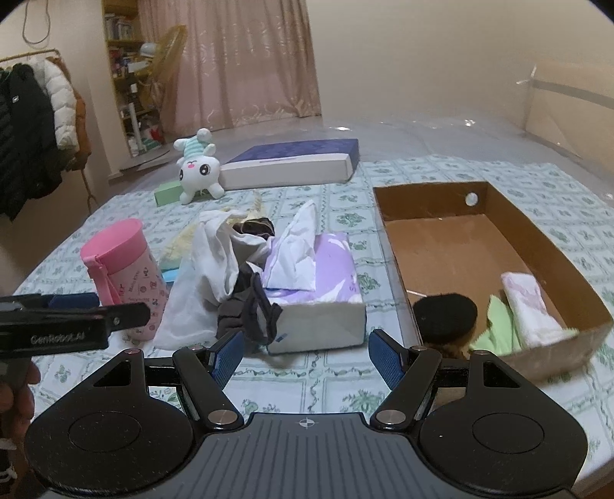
Q: What is the depth value of the point at (x=152, y=40)? Answer in a sentence.
A: Measured from the camera, the point at (x=152, y=40) is 1272 mm away.
Q: Tell me by how much the point at (x=290, y=169) is farther from the camera than the point at (x=327, y=256). Answer in a sentence.
A: The depth gap between the point at (x=327, y=256) and the farther point at (x=290, y=169) is 364 mm.
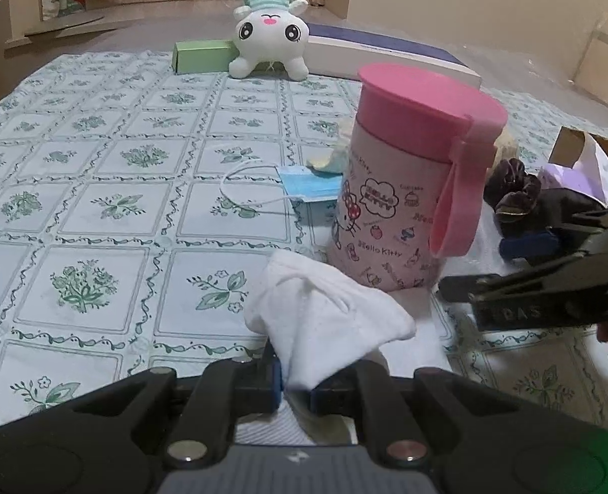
Q: What is the depth value of the point at (x=387, y=212)? Answer in a sentence.
A: Measured from the camera, the point at (x=387, y=212) is 205 mm away.
Q: Tell me by how much the point at (x=365, y=27) is farther from the camera than the point at (x=403, y=264). Answer in a sentence.
A: The depth gap between the point at (x=403, y=264) and the farther point at (x=365, y=27) is 924 mm.
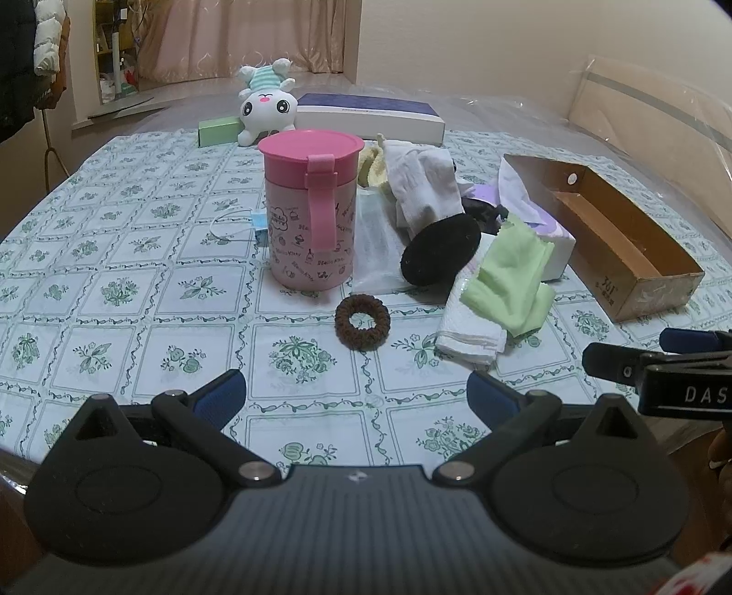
Q: What is the depth value of the point at (x=583, y=68)? Answer in a sentence.
A: Measured from the camera, the point at (x=583, y=68) is 1268 mm away.
Q: Tell me by how much the point at (x=363, y=160) is farther from the camera than the point at (x=382, y=353). Answer in a sentence.
A: The depth gap between the point at (x=382, y=353) and the farther point at (x=363, y=160) is 172 mm.
